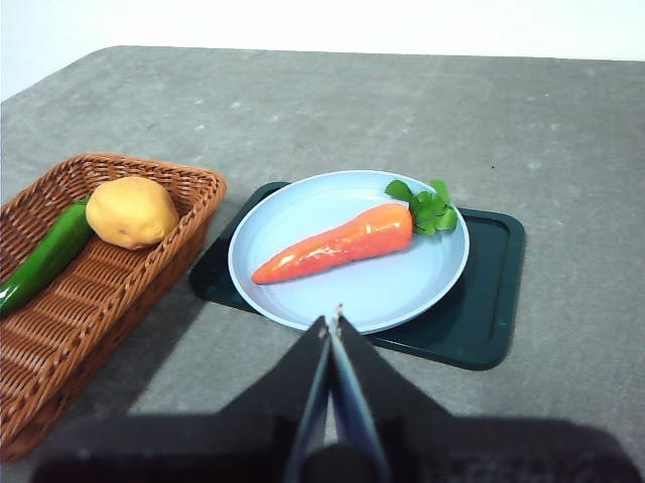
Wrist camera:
Figure out the depth difference between the surface at x=124, y=36 and the closer surface at x=74, y=371
No need to be exact. Answer in a sentence.
Answer:
My estimate is 62 cm.
The surface at x=182, y=449 vs the surface at x=425, y=225, which is nearer the lens? Tell me briefly.
Answer:
The surface at x=182, y=449, by the look of it.
From the camera, how far is the surface at x=215, y=103? No need to be exact. Answer in a sentence.
Answer:
That's 68 cm.
Not the pixel distance, the real one: how far is the surface at x=182, y=449 from the surface at x=215, y=103? No need to be exact. Tell me briefly.
Answer:
approx 68 cm
Which one is closer to the lens, the surface at x=491, y=92 or the surface at x=303, y=374, in this image? Answer in a sentence.
Answer:
Pretty sure it's the surface at x=303, y=374.
Give me the direct distance from the surface at x=74, y=371 to the surface at x=124, y=36. No need to be exact. Tell me briefly.
Answer:
About 83 cm, straight-line.
